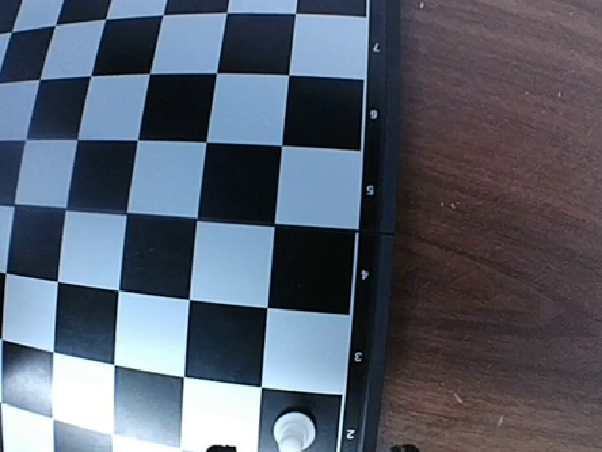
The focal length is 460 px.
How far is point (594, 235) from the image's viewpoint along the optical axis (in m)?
0.185

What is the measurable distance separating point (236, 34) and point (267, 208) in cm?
8.0

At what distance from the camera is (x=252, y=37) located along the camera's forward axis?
19.1cm

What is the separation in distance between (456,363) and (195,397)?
0.109 metres

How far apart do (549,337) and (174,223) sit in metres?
0.170

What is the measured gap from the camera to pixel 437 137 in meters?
0.196

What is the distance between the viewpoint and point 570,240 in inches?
7.32

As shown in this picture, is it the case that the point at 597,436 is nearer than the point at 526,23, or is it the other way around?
the point at 597,436

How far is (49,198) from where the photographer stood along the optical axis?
0.188 metres

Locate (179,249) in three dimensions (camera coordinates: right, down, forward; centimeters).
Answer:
(-4.9, 0.9, 18.1)

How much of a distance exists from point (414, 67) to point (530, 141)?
6.5 centimetres

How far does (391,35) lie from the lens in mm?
188

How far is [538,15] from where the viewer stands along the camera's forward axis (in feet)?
0.659

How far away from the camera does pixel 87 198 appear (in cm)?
18.7

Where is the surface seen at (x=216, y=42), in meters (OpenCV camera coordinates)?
(-0.038, -0.081, 0.192)

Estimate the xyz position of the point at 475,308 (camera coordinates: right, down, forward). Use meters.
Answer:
(0.075, 0.035, 0.186)

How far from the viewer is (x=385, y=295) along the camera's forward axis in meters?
0.174

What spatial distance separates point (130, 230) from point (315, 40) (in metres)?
0.113

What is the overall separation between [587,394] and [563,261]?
0.065 meters

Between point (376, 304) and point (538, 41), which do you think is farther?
point (538, 41)
